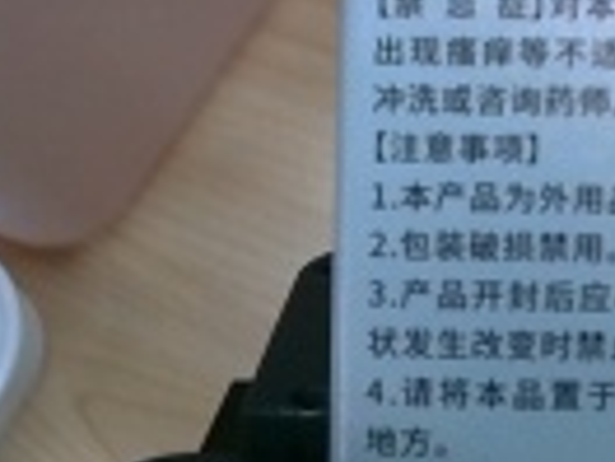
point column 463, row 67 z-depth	7cm
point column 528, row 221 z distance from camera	7cm
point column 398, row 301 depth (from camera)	7cm
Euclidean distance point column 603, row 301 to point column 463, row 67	2cm
